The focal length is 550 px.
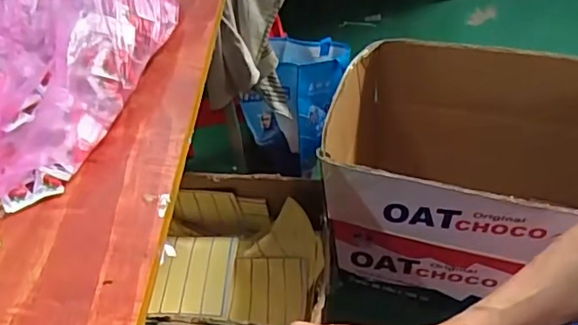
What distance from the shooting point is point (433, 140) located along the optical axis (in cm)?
124.6

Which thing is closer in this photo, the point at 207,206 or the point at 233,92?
the point at 233,92

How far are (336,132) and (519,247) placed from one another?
1.596ft

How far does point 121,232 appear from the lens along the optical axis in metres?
0.504

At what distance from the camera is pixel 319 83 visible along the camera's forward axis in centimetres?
113.8

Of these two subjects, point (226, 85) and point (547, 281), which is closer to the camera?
point (547, 281)

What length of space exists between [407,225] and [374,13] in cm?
109.1

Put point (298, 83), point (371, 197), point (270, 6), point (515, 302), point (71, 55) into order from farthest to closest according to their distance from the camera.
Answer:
point (298, 83) > point (270, 6) > point (371, 197) > point (71, 55) > point (515, 302)

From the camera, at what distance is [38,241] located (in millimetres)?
513

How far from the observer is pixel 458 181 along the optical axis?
1307 millimetres

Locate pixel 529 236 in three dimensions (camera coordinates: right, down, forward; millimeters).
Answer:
(382, 117, 827)

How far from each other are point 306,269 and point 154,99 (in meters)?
0.518

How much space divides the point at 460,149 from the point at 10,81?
0.946m

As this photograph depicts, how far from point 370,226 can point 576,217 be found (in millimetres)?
355

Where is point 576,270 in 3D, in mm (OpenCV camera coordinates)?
(202, 75, 361)

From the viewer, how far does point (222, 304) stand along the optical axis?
110.3cm

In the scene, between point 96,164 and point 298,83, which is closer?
point 96,164

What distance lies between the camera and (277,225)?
3.643 ft

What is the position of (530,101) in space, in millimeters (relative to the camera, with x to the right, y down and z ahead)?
(508, -128, 1108)

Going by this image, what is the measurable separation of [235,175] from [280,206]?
11.5 cm

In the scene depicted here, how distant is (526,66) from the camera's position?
1.029 meters

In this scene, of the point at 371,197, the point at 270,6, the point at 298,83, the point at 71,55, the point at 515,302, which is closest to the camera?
the point at 515,302

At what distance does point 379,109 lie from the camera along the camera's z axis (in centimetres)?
118.0
